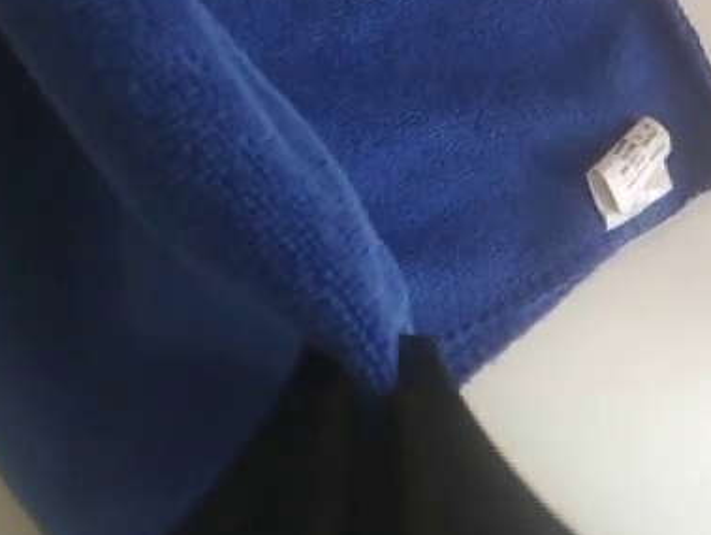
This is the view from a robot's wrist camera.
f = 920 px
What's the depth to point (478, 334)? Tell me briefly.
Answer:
Depth: 219 millimeters.
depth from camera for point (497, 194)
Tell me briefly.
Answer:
Maybe 223 millimeters.
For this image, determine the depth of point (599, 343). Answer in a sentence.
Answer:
That's 244 millimeters.
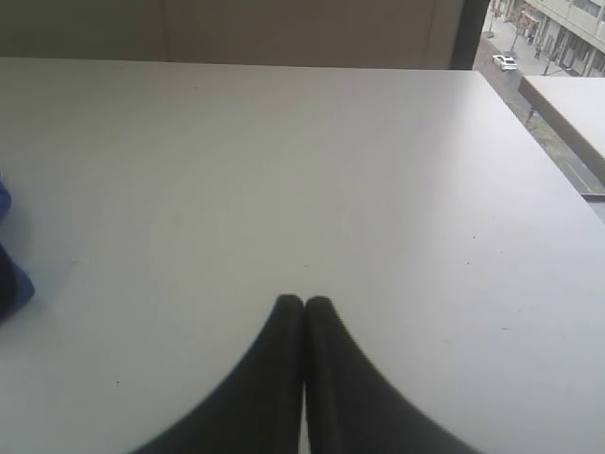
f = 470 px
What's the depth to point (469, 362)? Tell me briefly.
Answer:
Depth: 298 millimeters.
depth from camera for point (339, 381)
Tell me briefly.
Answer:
Maybe 80 millimeters.
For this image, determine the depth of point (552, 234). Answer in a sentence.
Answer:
That's 401 millimeters.
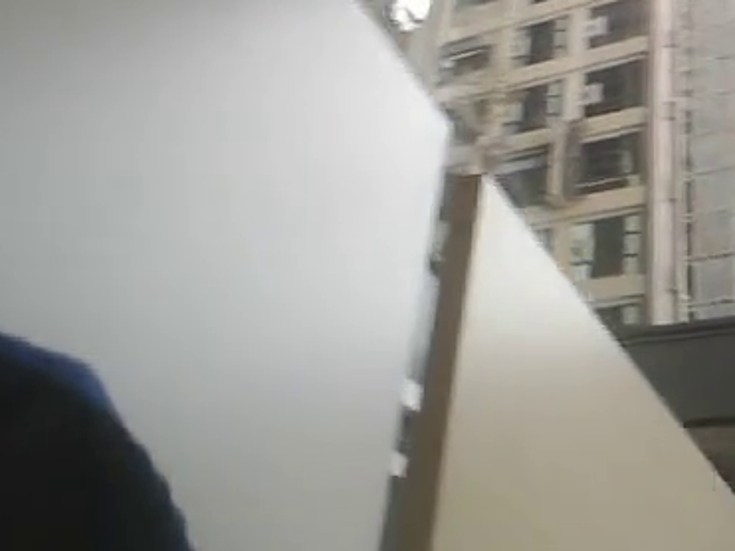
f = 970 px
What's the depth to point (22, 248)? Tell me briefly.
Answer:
Depth: 328 millimeters.
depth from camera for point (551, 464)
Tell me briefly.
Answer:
Maybe 696 millimeters.
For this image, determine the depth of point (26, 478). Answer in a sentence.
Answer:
That's 94 millimeters.
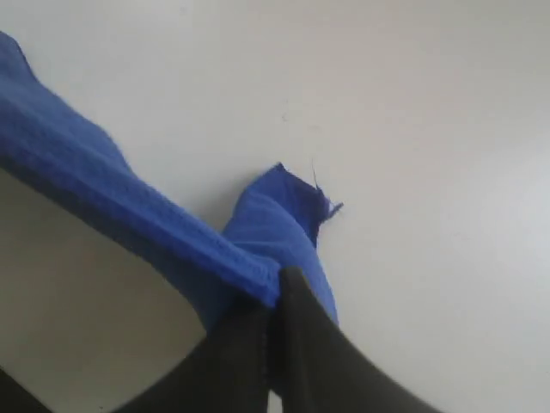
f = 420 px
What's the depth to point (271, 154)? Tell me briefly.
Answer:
Depth: 401 millimeters.
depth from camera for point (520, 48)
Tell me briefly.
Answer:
Maybe 462 millimeters.
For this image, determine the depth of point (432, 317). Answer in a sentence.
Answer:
That's 380 millimeters.
